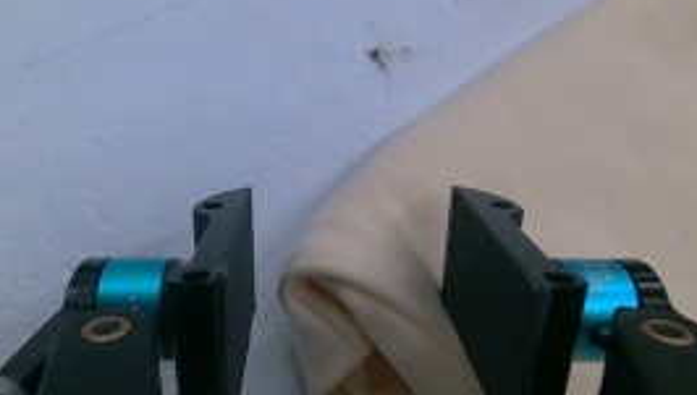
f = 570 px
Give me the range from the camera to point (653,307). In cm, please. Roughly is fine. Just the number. 8
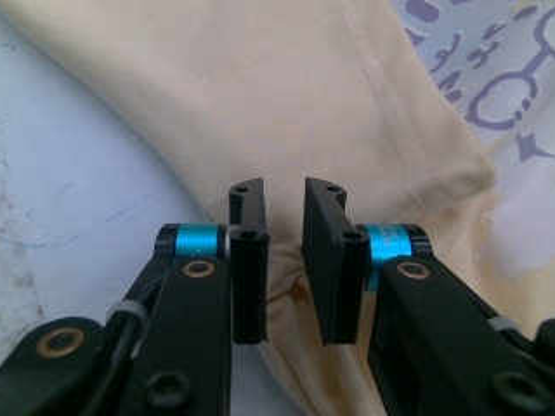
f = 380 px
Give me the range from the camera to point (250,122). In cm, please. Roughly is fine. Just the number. 11
